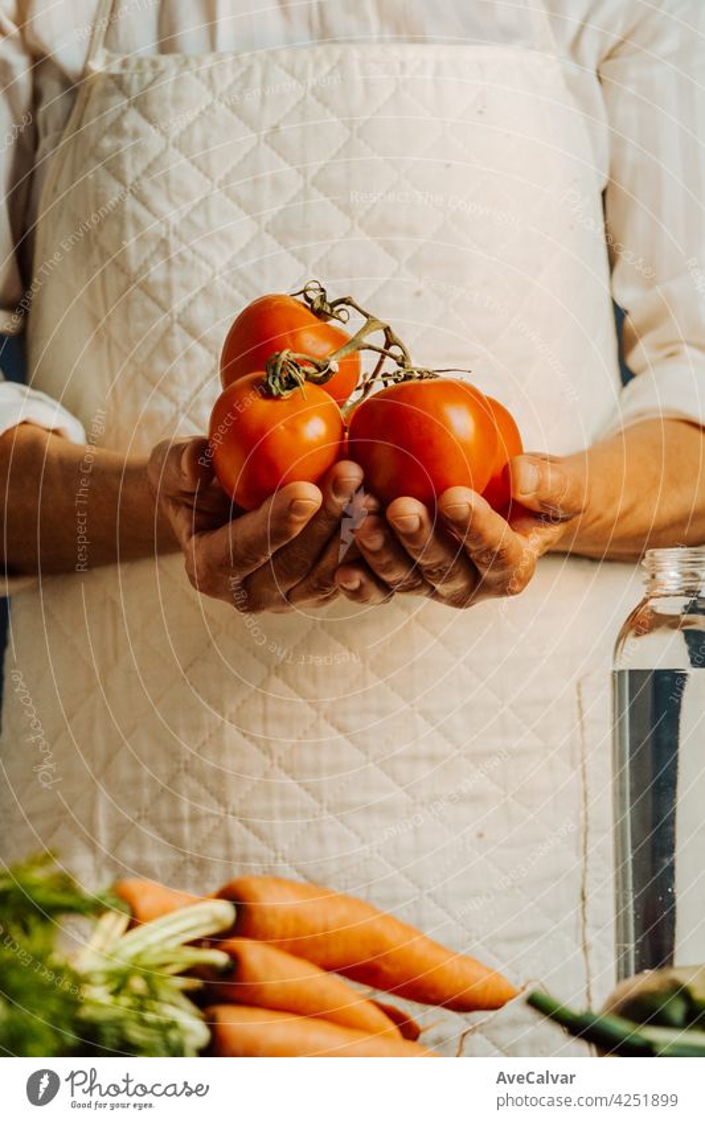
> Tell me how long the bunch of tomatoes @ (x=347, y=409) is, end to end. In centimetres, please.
14.2 centimetres
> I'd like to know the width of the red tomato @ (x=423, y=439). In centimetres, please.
6.8 centimetres
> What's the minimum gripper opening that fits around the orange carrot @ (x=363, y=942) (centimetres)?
3.9 centimetres
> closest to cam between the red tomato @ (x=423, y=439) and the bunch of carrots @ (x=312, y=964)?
the red tomato
